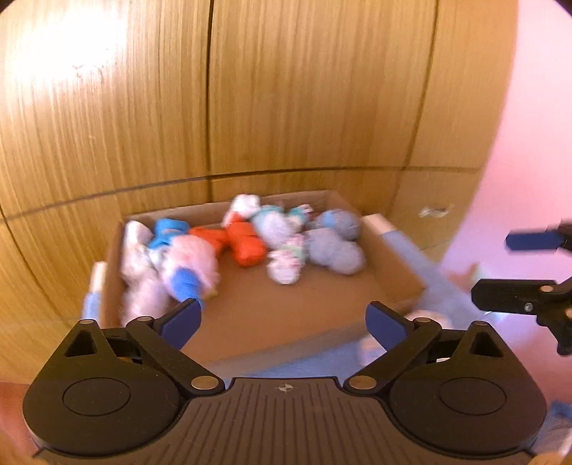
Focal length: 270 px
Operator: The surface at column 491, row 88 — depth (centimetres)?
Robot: 37.8cm.
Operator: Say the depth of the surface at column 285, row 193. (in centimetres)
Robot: 37.4cm.
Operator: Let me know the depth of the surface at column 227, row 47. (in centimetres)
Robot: 22.8cm.
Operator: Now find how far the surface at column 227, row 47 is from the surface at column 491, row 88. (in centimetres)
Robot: 51.7cm.
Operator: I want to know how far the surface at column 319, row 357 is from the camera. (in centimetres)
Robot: 21.0cm.
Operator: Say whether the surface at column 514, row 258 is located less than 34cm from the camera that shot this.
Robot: No.
